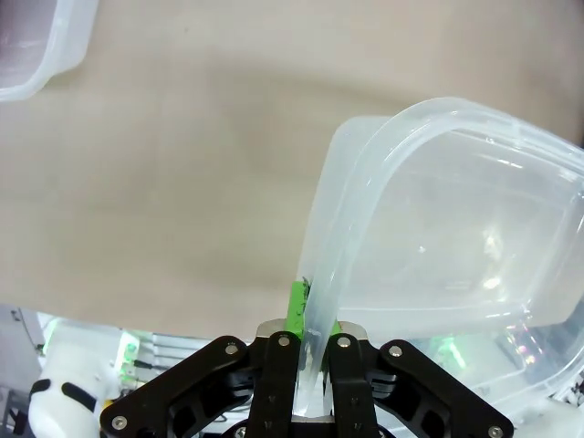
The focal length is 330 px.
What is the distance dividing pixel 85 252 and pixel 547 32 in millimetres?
634

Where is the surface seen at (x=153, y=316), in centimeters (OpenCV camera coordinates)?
(-16.5, 11.1, 36.3)

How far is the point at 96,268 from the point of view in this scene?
324 mm

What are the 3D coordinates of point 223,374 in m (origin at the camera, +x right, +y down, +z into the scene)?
(-0.022, 0.048, 0.096)

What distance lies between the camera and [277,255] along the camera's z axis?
355 millimetres

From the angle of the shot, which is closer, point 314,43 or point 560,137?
point 314,43

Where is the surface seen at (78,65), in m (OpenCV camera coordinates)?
(-0.197, -0.147, 0.236)

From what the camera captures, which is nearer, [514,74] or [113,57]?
[113,57]

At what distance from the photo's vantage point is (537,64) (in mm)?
305

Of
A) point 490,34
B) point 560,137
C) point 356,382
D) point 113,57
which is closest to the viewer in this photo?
point 356,382

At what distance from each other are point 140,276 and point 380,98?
31.4cm

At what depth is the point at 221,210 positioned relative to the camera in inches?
12.70

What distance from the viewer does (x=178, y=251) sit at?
1.094ft

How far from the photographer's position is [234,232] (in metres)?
0.335

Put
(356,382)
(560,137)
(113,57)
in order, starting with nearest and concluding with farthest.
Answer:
(356,382)
(113,57)
(560,137)

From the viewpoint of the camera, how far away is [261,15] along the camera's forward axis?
251 mm

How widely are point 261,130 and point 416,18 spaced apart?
7.65 inches

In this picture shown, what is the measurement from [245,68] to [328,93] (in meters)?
0.079

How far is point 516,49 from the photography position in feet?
0.966

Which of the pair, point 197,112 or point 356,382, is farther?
point 197,112

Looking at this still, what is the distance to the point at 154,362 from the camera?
55.9cm

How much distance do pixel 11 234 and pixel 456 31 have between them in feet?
1.790

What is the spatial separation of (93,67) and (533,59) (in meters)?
0.496
